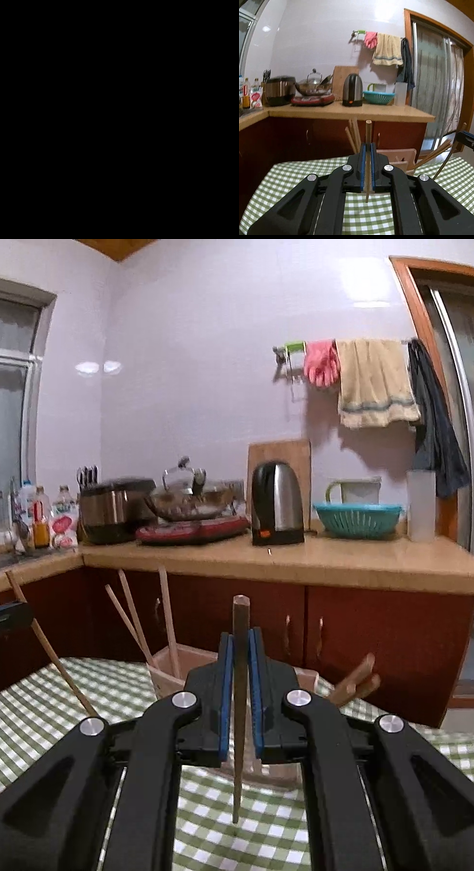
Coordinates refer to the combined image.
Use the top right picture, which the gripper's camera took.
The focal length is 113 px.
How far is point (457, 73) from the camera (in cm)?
143.8
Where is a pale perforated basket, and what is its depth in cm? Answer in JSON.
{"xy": [397, 155], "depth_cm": 34.0}
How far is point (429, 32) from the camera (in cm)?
118.7
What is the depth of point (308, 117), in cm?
58.1
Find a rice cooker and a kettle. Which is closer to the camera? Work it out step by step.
Rice cooker: at (279, 90), depth ≈ 64.7 cm
Kettle: at (353, 89), depth ≈ 72.3 cm
Comparison: 64.7 < 72.3
Closer to the camera: rice cooker
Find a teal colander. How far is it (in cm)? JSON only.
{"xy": [378, 96], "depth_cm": 89.0}
